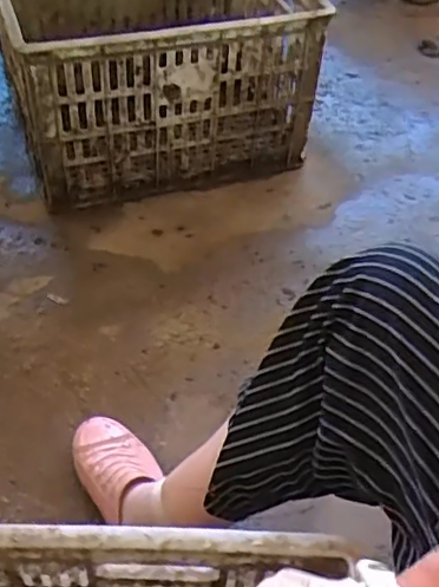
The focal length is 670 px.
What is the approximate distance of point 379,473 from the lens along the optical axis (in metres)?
0.497

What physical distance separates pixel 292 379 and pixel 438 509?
15.5cm

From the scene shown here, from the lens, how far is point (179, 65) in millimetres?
1067

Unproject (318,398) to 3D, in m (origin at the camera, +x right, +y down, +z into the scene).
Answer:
(0.080, 0.085, 0.539)

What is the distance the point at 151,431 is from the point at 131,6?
2.927ft

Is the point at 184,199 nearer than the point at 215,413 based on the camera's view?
No

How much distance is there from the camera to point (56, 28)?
1333 millimetres

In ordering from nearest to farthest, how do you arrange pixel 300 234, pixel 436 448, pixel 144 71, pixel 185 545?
pixel 436 448 → pixel 185 545 → pixel 144 71 → pixel 300 234

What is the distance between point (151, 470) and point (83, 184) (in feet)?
1.879

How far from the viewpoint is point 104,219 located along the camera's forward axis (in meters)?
1.170

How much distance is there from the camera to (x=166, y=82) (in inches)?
42.74

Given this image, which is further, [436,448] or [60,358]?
[60,358]

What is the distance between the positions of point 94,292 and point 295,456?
1.900 ft

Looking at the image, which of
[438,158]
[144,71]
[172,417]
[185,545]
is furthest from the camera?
[438,158]

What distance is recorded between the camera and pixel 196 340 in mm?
981

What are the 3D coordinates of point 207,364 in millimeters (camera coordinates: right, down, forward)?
(-18, 102, 964)

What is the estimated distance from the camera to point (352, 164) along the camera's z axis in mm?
1350

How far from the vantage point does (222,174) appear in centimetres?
128.6

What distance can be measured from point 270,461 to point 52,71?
26.85 inches

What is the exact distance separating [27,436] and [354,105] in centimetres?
104.3

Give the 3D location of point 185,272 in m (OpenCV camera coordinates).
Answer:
(-0.056, -0.035, 1.114)

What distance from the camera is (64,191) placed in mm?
1142

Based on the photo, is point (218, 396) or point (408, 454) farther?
point (218, 396)
